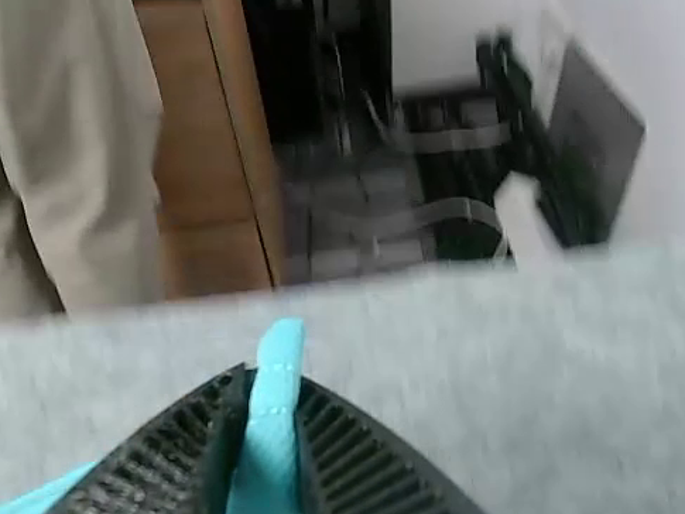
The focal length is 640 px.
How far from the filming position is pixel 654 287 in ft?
1.054

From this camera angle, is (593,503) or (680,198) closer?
(593,503)

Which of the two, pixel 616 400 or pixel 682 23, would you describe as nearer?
pixel 616 400

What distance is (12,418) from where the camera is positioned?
0.320 m

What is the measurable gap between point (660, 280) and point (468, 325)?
0.313ft

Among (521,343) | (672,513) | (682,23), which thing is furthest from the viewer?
(682,23)

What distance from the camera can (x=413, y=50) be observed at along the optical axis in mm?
1016

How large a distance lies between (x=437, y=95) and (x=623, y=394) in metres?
0.853

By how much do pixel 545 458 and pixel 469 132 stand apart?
94.0 centimetres

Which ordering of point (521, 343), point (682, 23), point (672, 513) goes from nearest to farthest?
point (672, 513)
point (521, 343)
point (682, 23)

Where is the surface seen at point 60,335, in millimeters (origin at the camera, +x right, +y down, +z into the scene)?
(-158, 44, 352)

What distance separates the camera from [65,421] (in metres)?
0.314

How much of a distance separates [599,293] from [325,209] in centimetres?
102.5

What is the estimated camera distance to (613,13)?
28.46 inches

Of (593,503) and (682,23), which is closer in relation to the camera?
(593,503)

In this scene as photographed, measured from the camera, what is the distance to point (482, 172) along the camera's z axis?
1148mm

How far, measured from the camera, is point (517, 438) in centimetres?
28.0

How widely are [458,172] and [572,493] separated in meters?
0.968

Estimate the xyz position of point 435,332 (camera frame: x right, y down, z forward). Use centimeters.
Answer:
(4.6, 3.8, 32.0)

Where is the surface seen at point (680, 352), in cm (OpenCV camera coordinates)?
(15.1, 4.3, 29.7)

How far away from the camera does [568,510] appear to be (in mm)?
258

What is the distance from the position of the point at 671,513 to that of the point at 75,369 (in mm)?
284

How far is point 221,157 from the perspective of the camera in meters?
0.943
